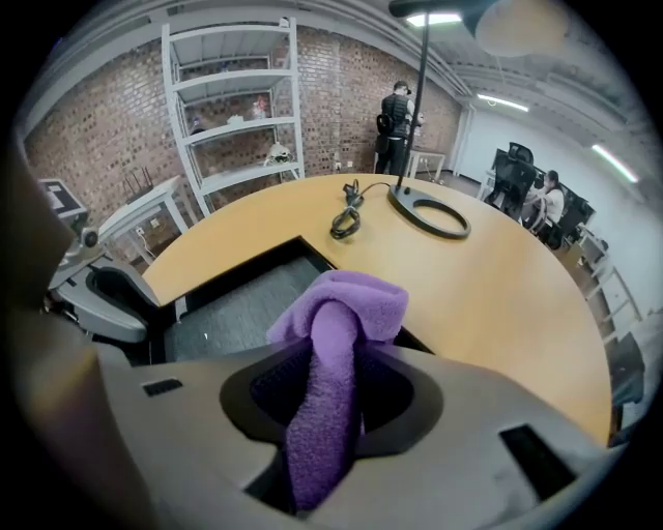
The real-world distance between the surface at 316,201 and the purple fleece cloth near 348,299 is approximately 27.2 cm.
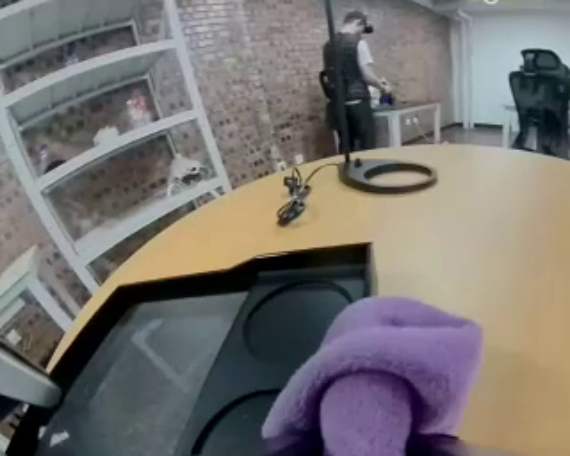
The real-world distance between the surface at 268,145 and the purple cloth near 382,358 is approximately 257.9 cm.
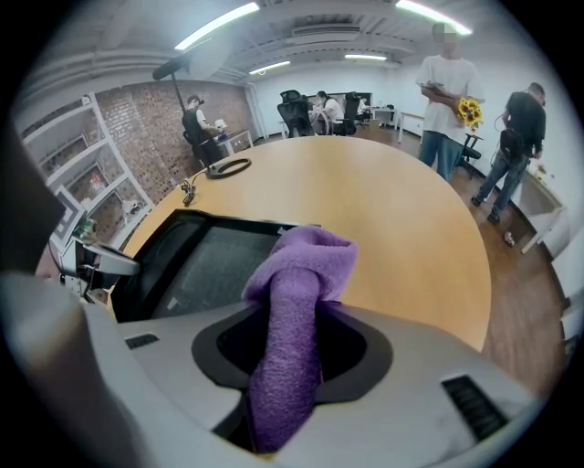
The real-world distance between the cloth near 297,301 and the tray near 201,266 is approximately 15.1 cm.
